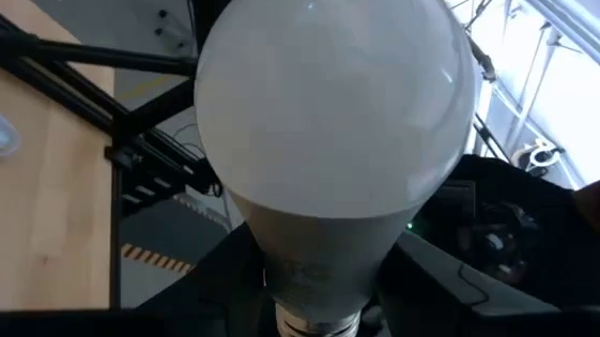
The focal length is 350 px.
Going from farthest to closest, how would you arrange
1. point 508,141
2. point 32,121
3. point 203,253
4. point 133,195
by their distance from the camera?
1. point 508,141
2. point 203,253
3. point 133,195
4. point 32,121

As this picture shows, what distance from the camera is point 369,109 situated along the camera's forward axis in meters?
0.060

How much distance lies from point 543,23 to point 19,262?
3427 mm

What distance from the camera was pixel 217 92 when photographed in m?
0.063

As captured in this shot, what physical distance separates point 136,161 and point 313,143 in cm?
68.4

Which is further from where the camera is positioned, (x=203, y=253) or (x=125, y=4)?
(x=125, y=4)

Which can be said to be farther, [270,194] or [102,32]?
[102,32]

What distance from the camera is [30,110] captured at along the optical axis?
1.544ft

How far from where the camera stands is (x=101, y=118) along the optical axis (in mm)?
585

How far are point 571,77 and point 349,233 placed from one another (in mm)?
3444

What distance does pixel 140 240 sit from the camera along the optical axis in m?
1.666

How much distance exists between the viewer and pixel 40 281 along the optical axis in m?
0.382

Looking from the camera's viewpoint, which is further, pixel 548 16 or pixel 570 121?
pixel 570 121

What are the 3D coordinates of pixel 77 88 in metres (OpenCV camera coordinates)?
(-0.369, -0.133, 0.557)

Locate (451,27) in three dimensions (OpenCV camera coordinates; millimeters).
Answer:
(27, -25, 63)

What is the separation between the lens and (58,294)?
395 millimetres

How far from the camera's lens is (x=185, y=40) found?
3.301 metres

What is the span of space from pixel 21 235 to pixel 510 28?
142.43 inches

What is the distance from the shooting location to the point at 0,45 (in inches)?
17.07

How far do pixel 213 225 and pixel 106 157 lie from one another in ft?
6.349

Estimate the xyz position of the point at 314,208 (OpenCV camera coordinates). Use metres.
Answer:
(0.003, 0.007, 0.060)

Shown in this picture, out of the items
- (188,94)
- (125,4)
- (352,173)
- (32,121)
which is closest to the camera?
(352,173)

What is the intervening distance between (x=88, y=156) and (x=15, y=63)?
0.518 ft
